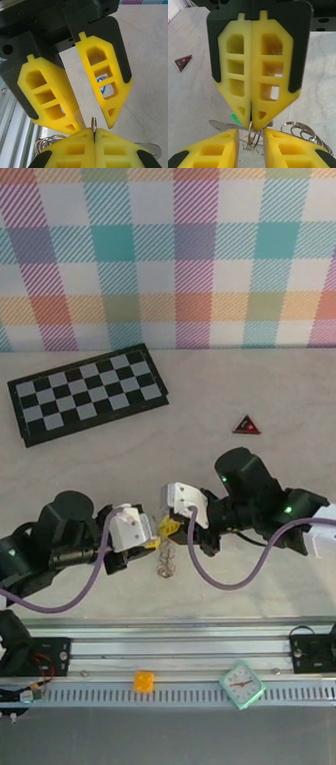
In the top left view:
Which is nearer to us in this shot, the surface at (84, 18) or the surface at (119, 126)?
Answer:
Looks like the surface at (84, 18).
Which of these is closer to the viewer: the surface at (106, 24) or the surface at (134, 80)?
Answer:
Going with the surface at (106, 24).
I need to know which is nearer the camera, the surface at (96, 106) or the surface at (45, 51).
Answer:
The surface at (45, 51), it seems.
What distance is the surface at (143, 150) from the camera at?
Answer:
The depth is 0.062 m.
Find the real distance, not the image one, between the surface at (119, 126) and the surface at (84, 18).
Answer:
Straight line: 0.239 m.
